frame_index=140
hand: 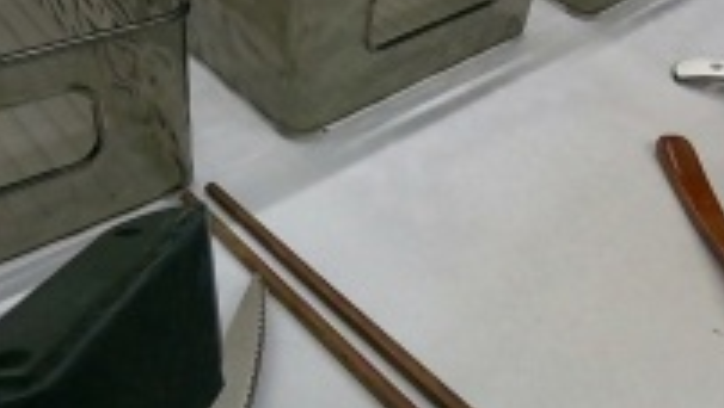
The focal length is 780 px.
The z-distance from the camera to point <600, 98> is 359 mm.
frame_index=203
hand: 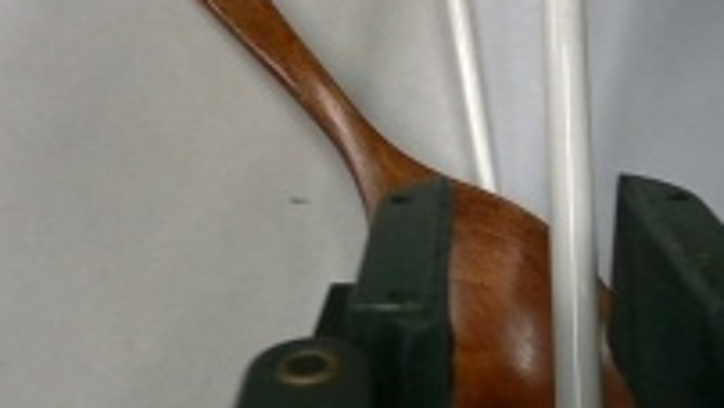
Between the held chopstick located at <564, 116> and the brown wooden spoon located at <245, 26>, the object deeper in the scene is the brown wooden spoon.
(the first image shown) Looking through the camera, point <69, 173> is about 256 mm away.
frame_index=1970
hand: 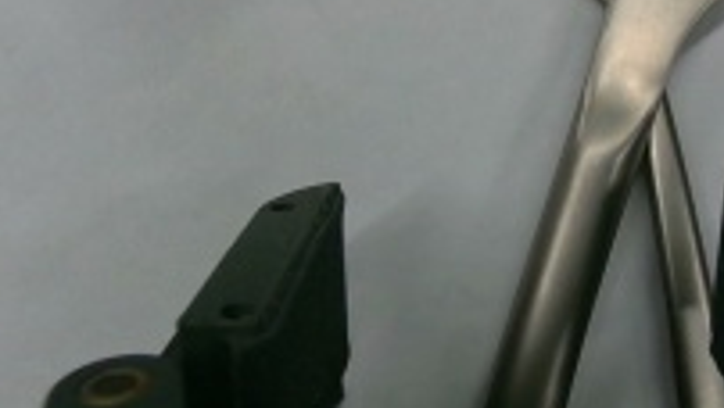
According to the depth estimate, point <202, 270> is 126 mm from the camera.
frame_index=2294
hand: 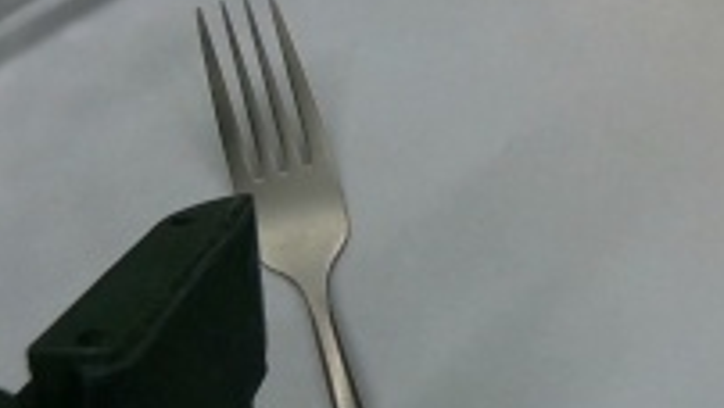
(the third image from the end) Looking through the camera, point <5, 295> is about 171 mm away.
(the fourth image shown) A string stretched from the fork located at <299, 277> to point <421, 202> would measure 33 mm.
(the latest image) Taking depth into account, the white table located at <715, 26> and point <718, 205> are 51 mm apart.
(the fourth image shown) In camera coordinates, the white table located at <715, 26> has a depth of 197 mm.
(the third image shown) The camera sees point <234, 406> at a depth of 67 mm.
